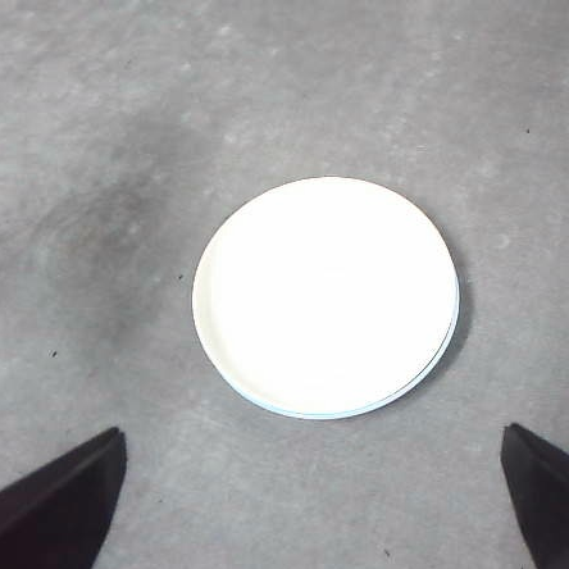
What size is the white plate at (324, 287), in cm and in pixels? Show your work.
Actual span: about 20.2 cm
Edge pixels: (200, 340), (449, 257)
Span in pixels = sqrt((449 - 200)^2 + (340 - 257)^2) = 262 px
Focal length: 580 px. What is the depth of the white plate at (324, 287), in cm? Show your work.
Distance from the camera = focal length * actual span / span in pixels = 580 * 20.2 / 262 = 44.7 cm
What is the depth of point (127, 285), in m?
0.509
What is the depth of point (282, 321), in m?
0.461
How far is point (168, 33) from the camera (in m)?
0.693
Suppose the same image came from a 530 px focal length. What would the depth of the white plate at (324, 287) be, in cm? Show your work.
Distance from the camera = focal length * actual span / span in pixels = 530 * 20.2 / 262 = 40.9 cm
